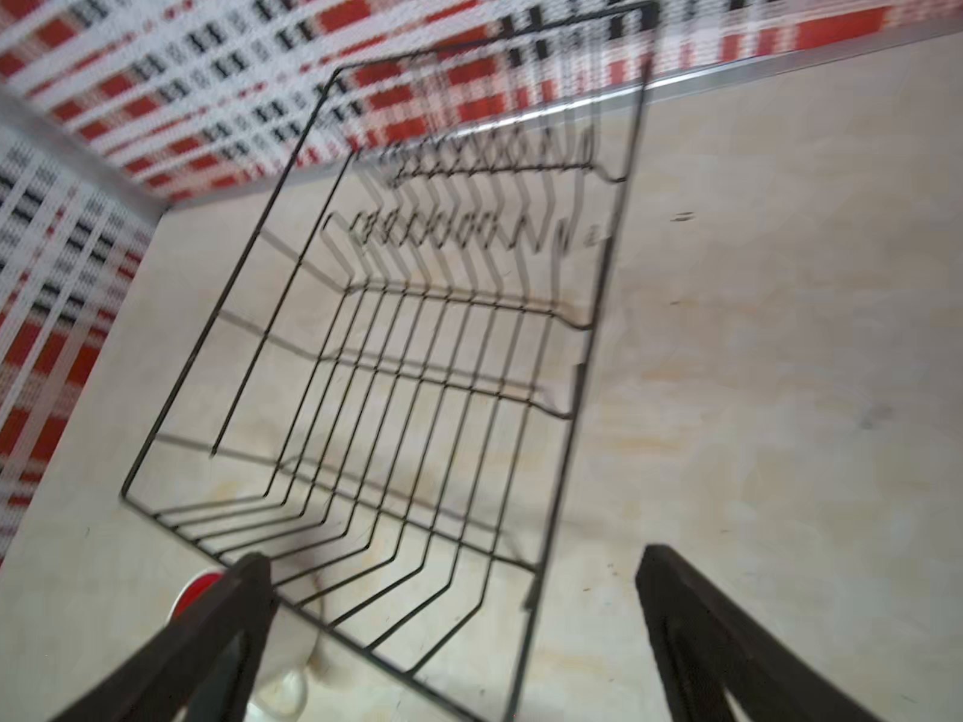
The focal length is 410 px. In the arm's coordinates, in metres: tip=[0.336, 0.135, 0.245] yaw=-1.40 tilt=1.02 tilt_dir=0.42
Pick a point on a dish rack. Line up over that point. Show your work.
Dish rack: pixel (358, 444)
Going straight down, the gripper lands at: (576, 588)
Error right in the image ≈ -0.186 m
Error up in the image ≈ 0.115 m
Image right, in the arm's axes = (cos(yaw), sin(yaw)) = (cos(-1.40), sin(-1.40)) = (0.170, -0.985)
Image up, in the arm's axes = (-sin(yaw), cos(yaw)) = (0.985, 0.170)
Move = error right · image right + error up · image up = -0.186 · (0.170, -0.985) + 0.115 · (0.985, 0.170) = (0.082, 0.203) m
Goal = tip + move = (0.336, 0.135) + (0.082, 0.203) = (0.418, 0.338) m
Distance to move = √(0.082² + 0.203²) = 0.219 m
Lined up to begin with (within 0.02 m)? 0.219 ≥ 0.02, so no
